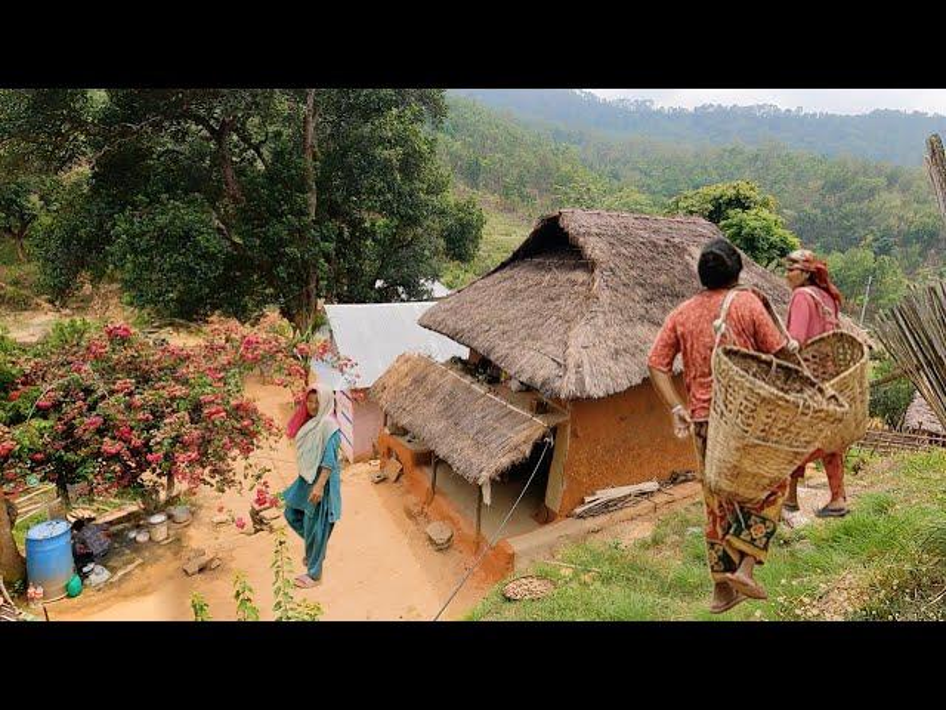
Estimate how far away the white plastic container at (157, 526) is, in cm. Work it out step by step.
Edge pixels: (158, 512), (158, 542)
Physical size ≈ 39.0 cm
Size in the image = 542 - 512 = 30 px
Focal length ≈ 600 px
Distance from the camera = focal length · physical size / size in the image = 600 · 39.0 / 30 = 780.0 cm
